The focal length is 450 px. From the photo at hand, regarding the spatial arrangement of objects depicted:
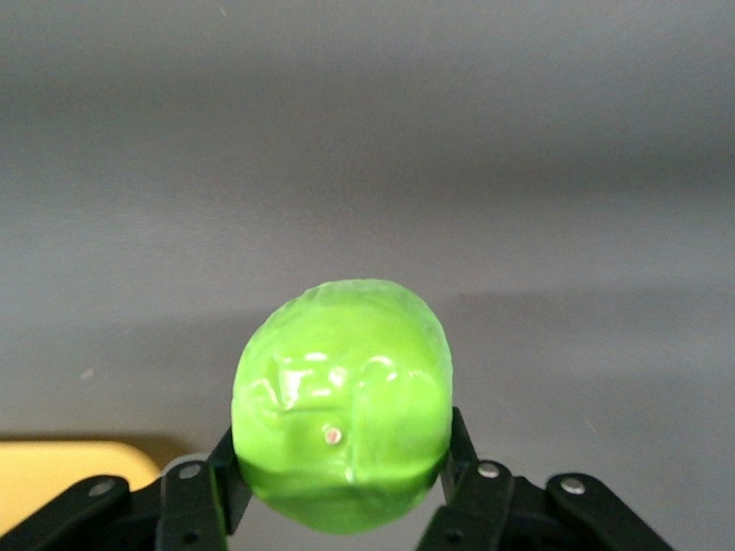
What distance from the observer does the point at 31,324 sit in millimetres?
288

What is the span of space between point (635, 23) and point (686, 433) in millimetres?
261

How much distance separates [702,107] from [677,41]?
43 mm

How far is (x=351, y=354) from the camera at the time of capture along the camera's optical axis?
11.1 centimetres

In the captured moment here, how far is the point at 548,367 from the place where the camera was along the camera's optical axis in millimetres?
283

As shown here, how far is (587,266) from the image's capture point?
280mm

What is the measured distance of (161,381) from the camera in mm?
288

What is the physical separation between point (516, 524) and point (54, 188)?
0.320 m

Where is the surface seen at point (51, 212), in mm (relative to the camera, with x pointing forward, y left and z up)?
(284, 206, 42)

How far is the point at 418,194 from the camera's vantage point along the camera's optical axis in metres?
0.279

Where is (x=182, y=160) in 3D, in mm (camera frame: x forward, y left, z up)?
(281, 120, 74)

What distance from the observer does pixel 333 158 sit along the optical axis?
0.916ft

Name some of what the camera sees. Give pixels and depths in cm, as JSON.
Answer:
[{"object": "apple", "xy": [342, 402], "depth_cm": 10.8}, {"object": "tray", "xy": [69, 473], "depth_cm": 29.2}]

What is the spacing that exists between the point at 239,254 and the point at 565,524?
0.235 meters

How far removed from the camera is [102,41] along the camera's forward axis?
27.8 cm
